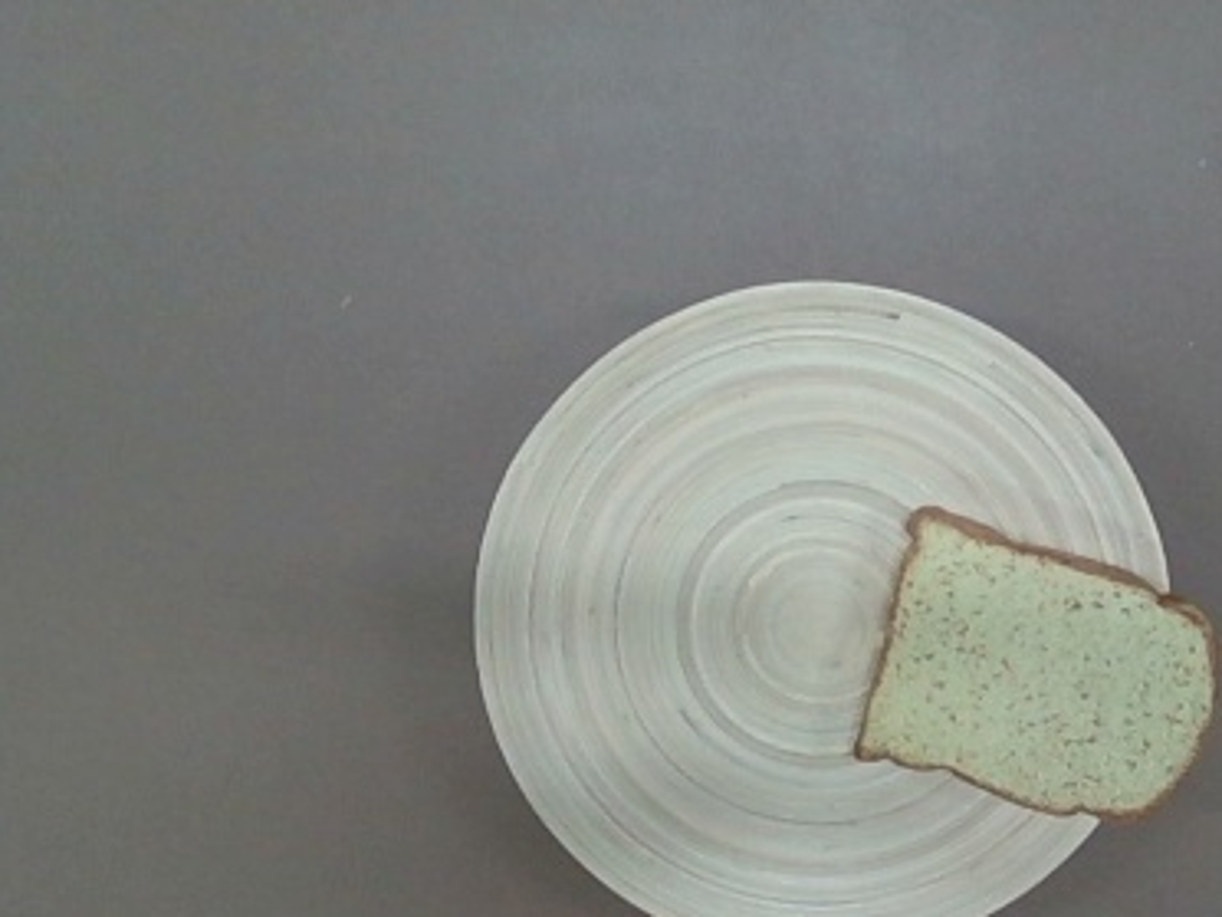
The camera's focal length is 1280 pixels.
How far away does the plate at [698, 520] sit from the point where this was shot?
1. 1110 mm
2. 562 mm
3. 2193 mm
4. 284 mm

2.

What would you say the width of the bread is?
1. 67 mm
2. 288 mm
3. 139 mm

3.

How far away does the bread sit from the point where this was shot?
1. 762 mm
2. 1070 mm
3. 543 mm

3.

